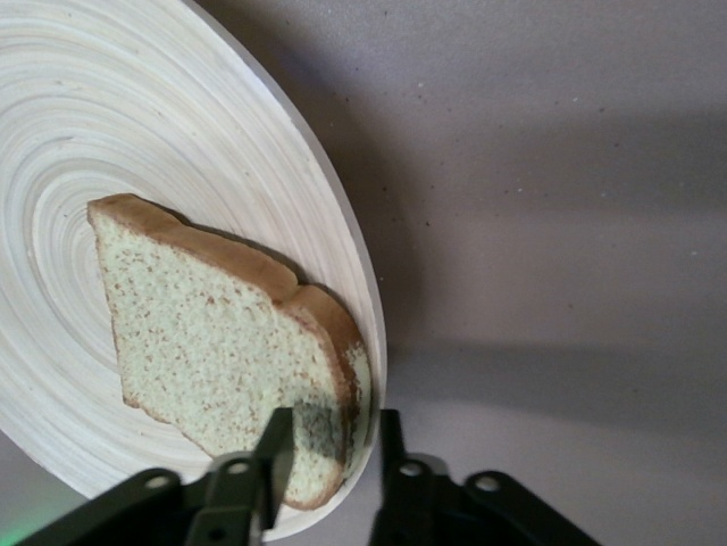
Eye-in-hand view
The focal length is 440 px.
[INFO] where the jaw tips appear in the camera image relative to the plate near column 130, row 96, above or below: Below.
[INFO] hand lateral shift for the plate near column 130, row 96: Left by 82 millimetres.
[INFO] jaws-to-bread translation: Left by 46 millimetres, up by 32 millimetres, forward by 14 millimetres.
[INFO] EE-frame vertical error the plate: Up by 128 millimetres.
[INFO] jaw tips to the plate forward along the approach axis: 22 millimetres.
